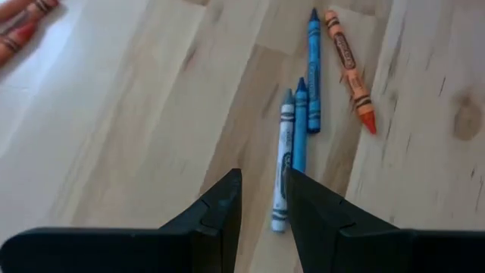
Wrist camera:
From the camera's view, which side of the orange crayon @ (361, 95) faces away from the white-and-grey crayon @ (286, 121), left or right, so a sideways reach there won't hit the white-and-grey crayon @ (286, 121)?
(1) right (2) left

(1)

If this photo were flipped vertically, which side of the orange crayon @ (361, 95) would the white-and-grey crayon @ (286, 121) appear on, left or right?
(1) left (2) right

(1)

